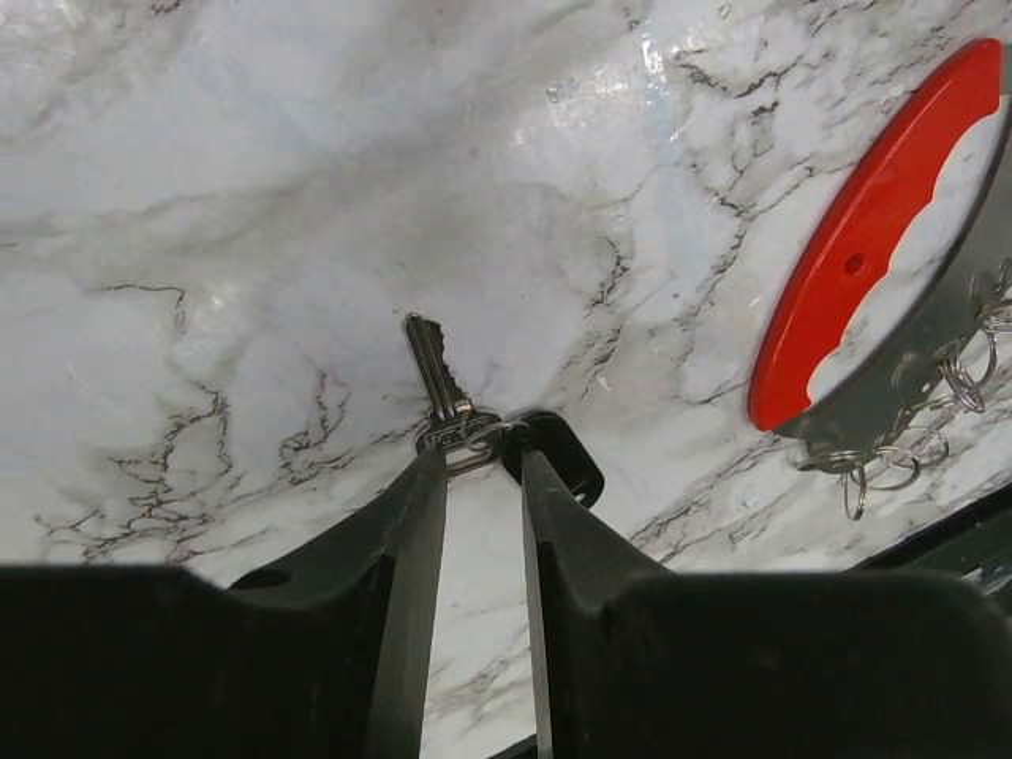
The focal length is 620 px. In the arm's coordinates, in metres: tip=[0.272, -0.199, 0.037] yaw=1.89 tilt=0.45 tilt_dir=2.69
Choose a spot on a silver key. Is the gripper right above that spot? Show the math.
Silver key: pixel (432, 372)
Where the gripper would land: (461, 416)
Offset right in the picture ≈ -0.006 m
Offset up in the picture ≈ 0.016 m
Picture right, in the arm's axes = (cos(yaw), sin(yaw)) = (cos(1.89), sin(1.89)) = (-0.314, 0.949)
Picture up, in the arm's axes = (-sin(yaw), cos(yaw)) = (-0.949, -0.314)
Move = offset right × picture right + offset up × picture up = -0.006 × (-0.314, 0.949) + 0.016 × (-0.949, -0.314) = (-0.013, -0.011) m
Target = tip + move = (0.272, -0.199) + (-0.013, -0.011) = (0.259, -0.210) m
Distance to move = √((-0.013)² + (-0.011)²) = 0.017 m
Lined up (within 0.02 m)? 0.017 < 0.02, so yes
